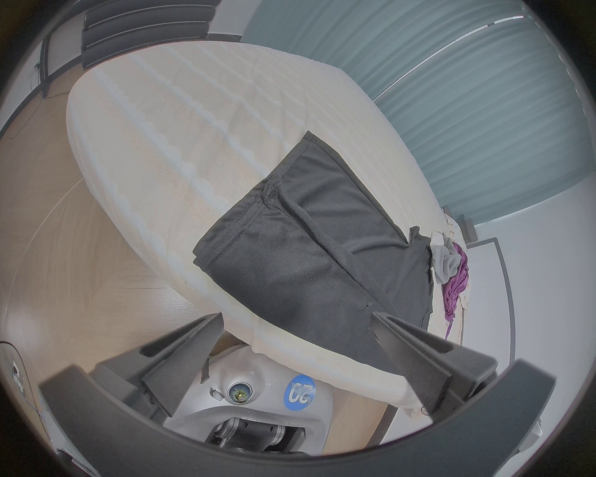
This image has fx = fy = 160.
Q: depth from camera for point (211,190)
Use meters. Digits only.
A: 0.159
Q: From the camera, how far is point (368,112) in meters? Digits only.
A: 0.642
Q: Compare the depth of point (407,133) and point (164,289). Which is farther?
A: point (407,133)
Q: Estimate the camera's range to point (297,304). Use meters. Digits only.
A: 0.177
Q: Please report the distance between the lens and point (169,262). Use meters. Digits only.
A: 0.130
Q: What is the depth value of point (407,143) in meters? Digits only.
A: 1.214
